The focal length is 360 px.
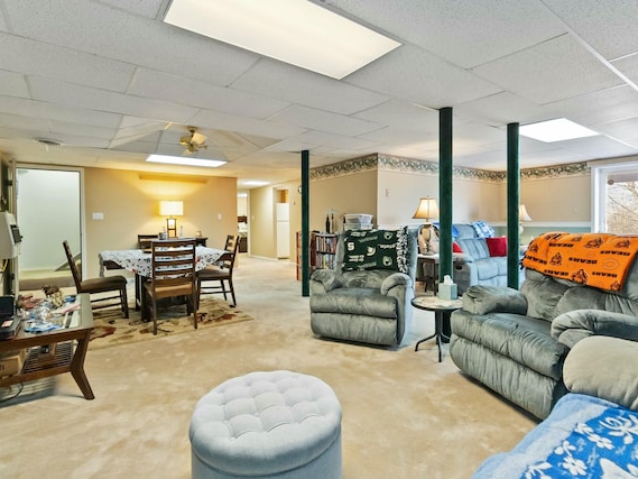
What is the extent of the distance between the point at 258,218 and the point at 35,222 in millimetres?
5056

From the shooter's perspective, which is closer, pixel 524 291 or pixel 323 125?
pixel 524 291

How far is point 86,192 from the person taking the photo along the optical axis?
257 inches

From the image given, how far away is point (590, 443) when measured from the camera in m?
0.98

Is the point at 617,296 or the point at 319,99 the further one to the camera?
the point at 319,99

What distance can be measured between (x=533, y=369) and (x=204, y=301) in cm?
399

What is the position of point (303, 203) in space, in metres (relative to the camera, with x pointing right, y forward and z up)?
(-0.24, 5.41, 0.54)

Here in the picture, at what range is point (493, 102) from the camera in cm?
328

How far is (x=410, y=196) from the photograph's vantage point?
6.31 meters

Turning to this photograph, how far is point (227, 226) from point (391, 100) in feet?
18.6

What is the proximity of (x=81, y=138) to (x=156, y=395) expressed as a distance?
3686 mm

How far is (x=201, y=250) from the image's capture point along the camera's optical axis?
4609mm

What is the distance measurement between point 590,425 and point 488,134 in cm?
413

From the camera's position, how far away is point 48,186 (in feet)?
25.9

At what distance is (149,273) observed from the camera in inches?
146

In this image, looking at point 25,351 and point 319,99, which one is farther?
point 319,99

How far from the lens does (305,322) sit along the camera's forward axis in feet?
12.7

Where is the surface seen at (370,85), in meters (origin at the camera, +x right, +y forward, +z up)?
(0.41, 2.84, 1.21)

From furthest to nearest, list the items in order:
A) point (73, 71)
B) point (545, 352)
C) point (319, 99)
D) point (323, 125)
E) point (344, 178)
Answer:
1. point (344, 178)
2. point (323, 125)
3. point (319, 99)
4. point (73, 71)
5. point (545, 352)

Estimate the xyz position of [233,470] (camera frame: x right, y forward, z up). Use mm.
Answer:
(-282, 1183, -764)

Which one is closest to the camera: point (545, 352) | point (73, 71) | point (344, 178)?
point (545, 352)

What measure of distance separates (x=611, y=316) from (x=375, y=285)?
6.15 feet

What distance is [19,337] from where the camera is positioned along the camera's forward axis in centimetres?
200
